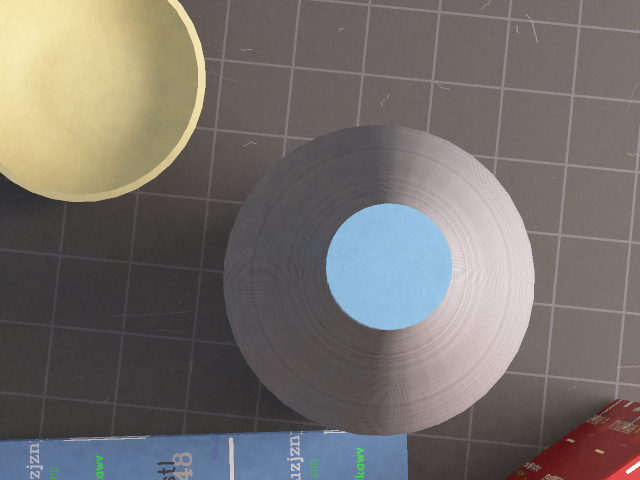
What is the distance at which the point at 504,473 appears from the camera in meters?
0.720

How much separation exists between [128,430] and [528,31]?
236mm

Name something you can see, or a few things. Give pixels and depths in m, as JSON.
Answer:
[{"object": "bowl", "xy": [95, 93], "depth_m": 0.726}]

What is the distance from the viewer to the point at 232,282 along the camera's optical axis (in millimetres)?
487

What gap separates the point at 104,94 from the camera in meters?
0.726

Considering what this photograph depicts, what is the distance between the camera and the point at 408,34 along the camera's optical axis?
0.731 m

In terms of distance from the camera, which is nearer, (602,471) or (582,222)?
(602,471)

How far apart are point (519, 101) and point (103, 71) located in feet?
0.571

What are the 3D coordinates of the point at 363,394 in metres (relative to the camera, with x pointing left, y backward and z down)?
(-0.012, -0.468, 0.041)

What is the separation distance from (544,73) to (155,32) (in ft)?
0.535

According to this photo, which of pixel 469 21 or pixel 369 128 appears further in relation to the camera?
pixel 469 21

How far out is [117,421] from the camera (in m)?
0.721

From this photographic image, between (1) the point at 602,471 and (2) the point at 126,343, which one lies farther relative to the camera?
(2) the point at 126,343

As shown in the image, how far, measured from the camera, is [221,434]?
28.34 inches

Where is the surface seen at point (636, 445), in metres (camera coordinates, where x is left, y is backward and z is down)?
(-0.106, -0.584, 0.069)

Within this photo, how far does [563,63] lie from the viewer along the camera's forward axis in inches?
28.74

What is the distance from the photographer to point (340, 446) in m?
0.704

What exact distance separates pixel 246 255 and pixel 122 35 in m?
0.270
